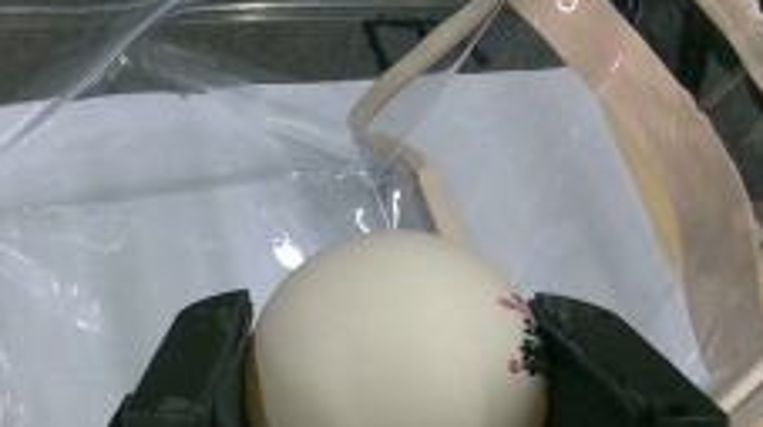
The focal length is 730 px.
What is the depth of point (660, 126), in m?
0.27
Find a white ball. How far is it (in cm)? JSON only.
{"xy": [394, 384], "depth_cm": 8.3}
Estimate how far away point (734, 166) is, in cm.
23.3
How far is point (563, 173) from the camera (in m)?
0.42
